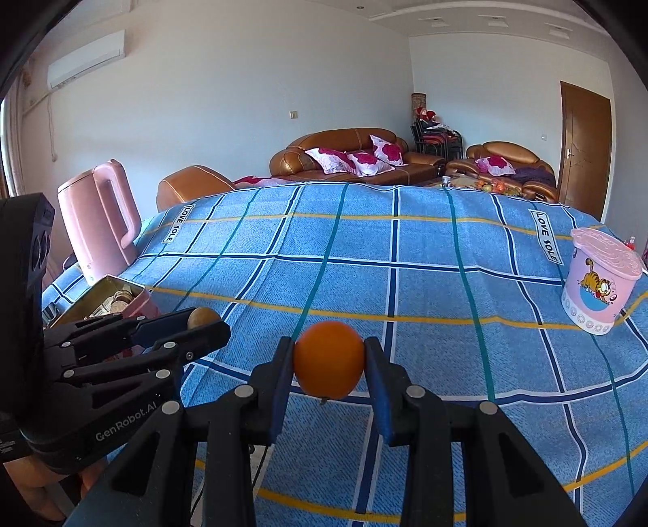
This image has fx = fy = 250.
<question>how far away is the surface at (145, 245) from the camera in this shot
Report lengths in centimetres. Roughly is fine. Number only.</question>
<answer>42</answer>
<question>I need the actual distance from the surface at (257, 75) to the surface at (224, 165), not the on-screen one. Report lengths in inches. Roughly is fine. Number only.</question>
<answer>42</answer>
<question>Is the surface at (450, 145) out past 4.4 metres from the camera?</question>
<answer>No.</answer>
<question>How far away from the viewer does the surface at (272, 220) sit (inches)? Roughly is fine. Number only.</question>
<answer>14</answer>
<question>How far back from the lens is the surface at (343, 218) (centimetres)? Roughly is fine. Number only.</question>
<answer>33</answer>
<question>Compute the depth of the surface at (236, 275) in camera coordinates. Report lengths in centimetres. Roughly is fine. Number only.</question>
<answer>29</answer>
